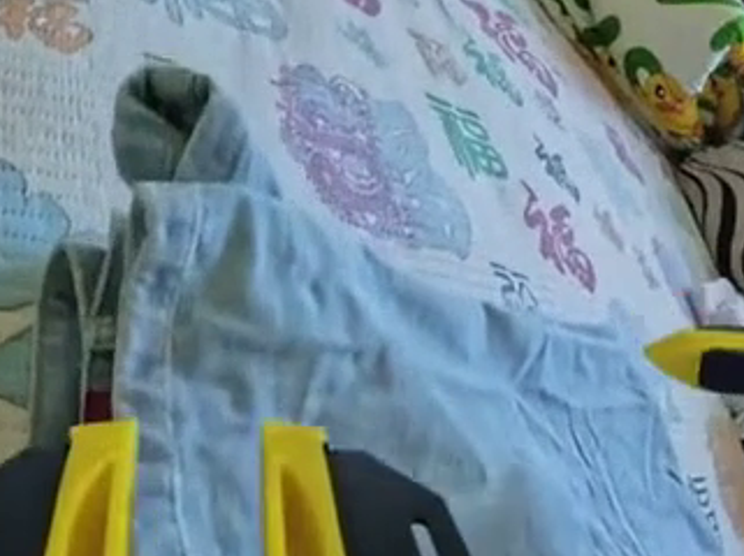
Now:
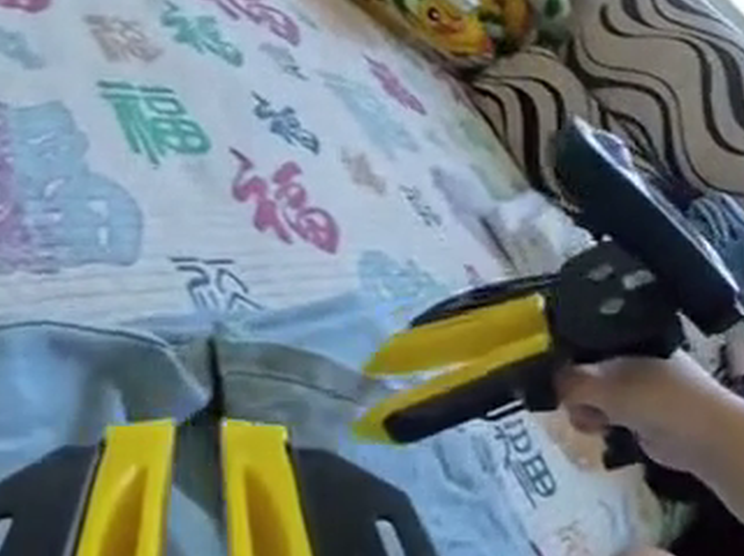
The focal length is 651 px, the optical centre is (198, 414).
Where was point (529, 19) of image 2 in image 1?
[739, 115]
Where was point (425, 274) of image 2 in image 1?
[648, 328]
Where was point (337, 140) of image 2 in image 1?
[590, 193]
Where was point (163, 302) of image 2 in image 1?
[494, 295]
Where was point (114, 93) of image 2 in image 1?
[439, 107]
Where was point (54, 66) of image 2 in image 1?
[394, 68]
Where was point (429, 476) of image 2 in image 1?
[672, 487]
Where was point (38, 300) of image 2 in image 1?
[407, 268]
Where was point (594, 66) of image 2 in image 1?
out of view
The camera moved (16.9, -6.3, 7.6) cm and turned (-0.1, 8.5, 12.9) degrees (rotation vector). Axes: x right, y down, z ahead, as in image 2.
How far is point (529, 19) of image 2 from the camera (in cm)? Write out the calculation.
Same point in image 1: (739, 115)
Lens distortion: too large to triangulate
Estimated depth ≈ 135.4 cm
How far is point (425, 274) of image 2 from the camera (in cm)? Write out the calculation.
Same point in image 1: (648, 328)
Lens distortion: too large to triangulate
Estimated depth ≈ 74.1 cm
